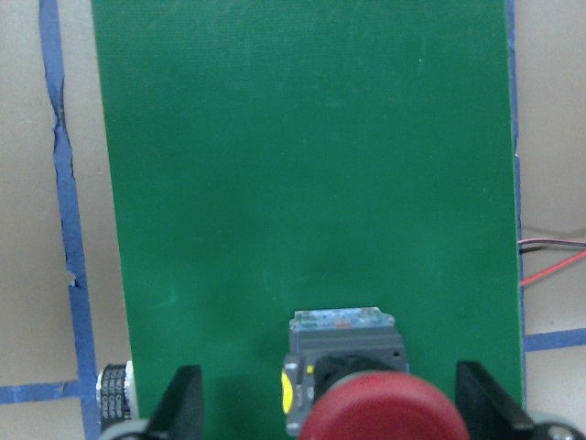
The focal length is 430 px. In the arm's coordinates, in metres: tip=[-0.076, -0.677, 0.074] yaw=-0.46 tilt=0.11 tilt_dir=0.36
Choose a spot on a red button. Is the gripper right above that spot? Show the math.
Red button: pixel (384, 415)
Where the gripper would land: (326, 373)
Gap right in the image: about 0.009 m
Gap up in the image: about 0.008 m (measured in the arm's xy plane; from this camera angle, the point appears below the landing spot)
Image right, in the arm's axes = (cos(yaw), sin(yaw)) = (cos(-0.46), sin(-0.46)) = (0.896, -0.444)
Image up, in the arm's axes = (-sin(yaw), cos(yaw)) = (0.444, 0.896)
Move = gap right * image right + gap up * image up = 0.009 * (0.896, -0.444) + 0.008 * (0.444, 0.896) = (0.012, 0.003) m
Target = tip + move = (-0.076, -0.677) + (0.012, 0.003) = (-0.064, -0.674) m
Distance to move = sqrt(0.012^2 + 0.003^2) = 0.012 m
Lined up (within 0.02 m)? 0.012 < 0.02, so yes
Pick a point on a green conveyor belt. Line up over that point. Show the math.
Green conveyor belt: pixel (302, 183)
Where the gripper would land: (326, 373)
Gap right in the image: about -0.007 m
Gap up in the image: about 0.071 m
Image right, in the arm's axes = (cos(yaw), sin(yaw)) = (cos(-0.46), sin(-0.46)) = (0.896, -0.444)
Image up, in the arm's axes = (-sin(yaw), cos(yaw)) = (0.444, 0.896)
Move = gap right * image right + gap up * image up = -0.007 * (0.896, -0.444) + 0.071 * (0.444, 0.896) = (0.025, 0.067) m
Target = tip + move = (-0.076, -0.677) + (0.025, 0.067) = (-0.051, -0.610) m
Distance to move = sqrt(0.025^2 + 0.067^2) = 0.072 m
Lined up already (within 0.02 m)? 0.072 >= 0.02, so no
